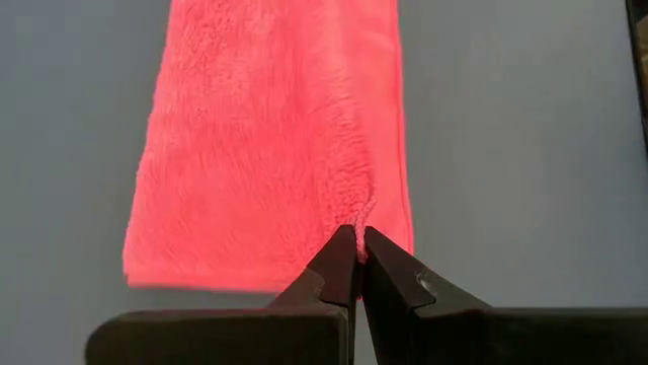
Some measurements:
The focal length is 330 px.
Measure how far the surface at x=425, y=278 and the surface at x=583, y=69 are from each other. 35.8 centimetres.
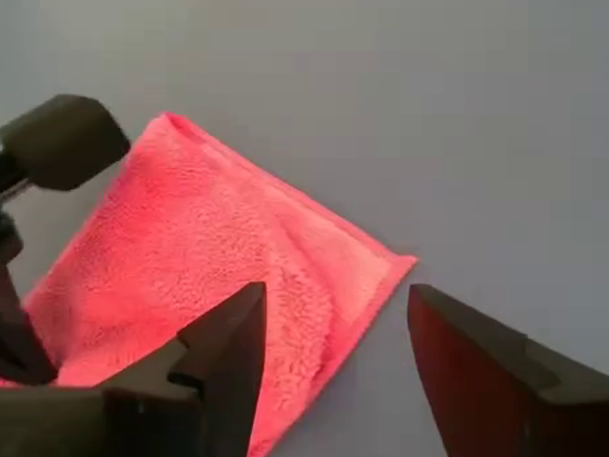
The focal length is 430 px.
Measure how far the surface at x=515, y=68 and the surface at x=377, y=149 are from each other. 6.4 centimetres.
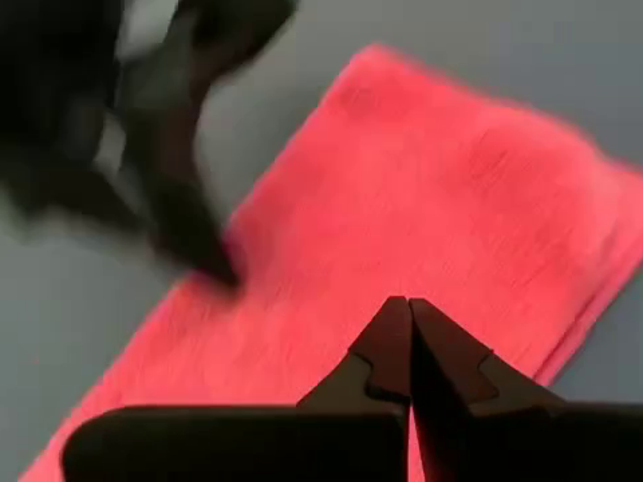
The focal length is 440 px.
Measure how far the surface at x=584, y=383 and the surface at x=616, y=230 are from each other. 5.6 centimetres.
